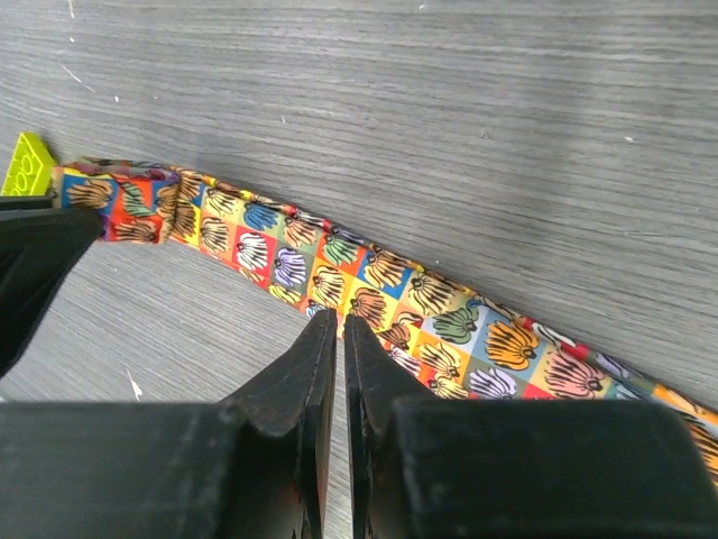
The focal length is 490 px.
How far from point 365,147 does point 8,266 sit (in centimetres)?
14.6

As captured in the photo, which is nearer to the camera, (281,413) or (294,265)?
(281,413)

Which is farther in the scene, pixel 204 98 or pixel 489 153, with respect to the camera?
pixel 204 98

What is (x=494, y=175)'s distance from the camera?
0.180 meters

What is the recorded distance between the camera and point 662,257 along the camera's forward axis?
0.157m

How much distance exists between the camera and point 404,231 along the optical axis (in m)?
0.202

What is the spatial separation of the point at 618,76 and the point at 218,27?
0.592 feet

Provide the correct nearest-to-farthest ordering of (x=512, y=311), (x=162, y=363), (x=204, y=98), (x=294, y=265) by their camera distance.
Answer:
(x=512, y=311)
(x=294, y=265)
(x=204, y=98)
(x=162, y=363)

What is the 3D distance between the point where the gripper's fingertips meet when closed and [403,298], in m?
0.049

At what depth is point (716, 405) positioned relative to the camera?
15.6cm

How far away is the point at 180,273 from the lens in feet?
0.927

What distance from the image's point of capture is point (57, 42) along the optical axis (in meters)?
0.305

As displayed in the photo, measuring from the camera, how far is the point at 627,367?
166mm

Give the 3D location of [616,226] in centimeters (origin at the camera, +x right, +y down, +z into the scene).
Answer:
(8.5, -1.4, 16.2)

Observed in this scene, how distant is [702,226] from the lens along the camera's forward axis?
0.492 ft

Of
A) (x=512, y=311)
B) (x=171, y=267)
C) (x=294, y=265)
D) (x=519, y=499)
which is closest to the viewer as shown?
(x=519, y=499)

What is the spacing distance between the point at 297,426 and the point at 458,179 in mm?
141

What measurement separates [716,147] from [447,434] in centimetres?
15.7

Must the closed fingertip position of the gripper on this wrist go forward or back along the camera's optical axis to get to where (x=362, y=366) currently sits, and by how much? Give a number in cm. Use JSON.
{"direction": "back", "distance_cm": 5.0}

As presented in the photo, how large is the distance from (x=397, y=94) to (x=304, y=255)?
77 millimetres

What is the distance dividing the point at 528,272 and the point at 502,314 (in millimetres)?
19

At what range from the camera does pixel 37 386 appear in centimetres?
40.7

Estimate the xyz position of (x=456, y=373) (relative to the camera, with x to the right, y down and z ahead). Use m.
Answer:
(0.035, 0.038, 0.177)

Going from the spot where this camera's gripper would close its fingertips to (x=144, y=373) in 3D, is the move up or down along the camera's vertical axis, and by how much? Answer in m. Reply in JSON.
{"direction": "down", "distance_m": 0.052}

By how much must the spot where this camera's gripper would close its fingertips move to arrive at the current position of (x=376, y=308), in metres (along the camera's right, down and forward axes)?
(0.014, -0.002, 0.049)

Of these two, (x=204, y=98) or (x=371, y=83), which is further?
(x=204, y=98)

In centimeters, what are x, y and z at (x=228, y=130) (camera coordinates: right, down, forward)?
(-6.6, -7.0, 24.3)
